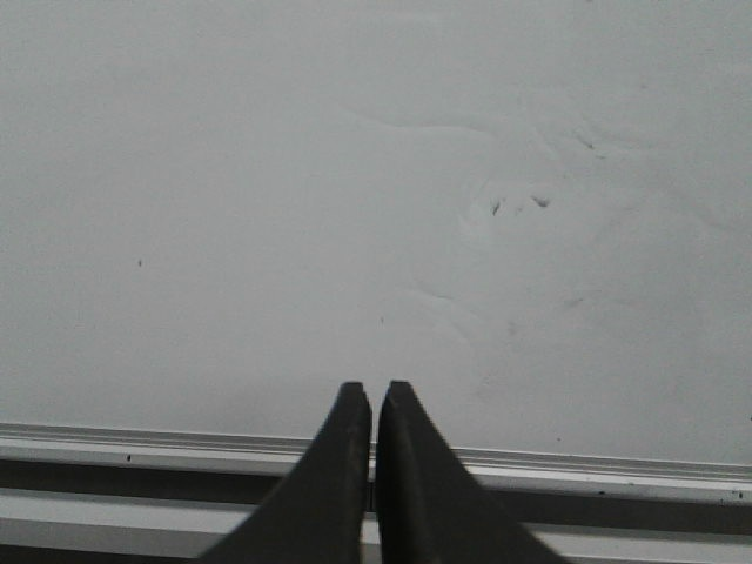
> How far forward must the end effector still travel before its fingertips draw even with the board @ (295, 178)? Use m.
0.130m
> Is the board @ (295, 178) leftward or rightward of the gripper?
left
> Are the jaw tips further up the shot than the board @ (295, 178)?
no
